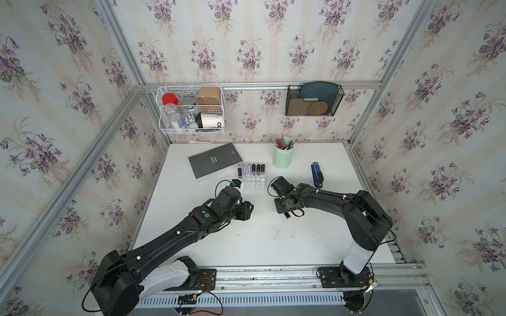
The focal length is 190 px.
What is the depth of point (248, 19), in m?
0.785
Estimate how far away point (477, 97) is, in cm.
60.2
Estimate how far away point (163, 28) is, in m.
0.793
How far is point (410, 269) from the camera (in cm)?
78.5
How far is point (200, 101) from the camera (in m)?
0.913
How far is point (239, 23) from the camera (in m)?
0.796
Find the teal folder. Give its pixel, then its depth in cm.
(321, 91), 94.4 cm
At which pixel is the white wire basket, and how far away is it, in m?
(196, 108), 0.945 m
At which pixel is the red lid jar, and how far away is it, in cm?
(167, 98), 93.0 cm
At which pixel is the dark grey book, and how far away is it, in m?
(204, 163), 1.079 m
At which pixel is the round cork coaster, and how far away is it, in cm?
(315, 109), 99.4 cm
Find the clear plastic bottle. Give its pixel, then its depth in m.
(173, 117), 0.929 m
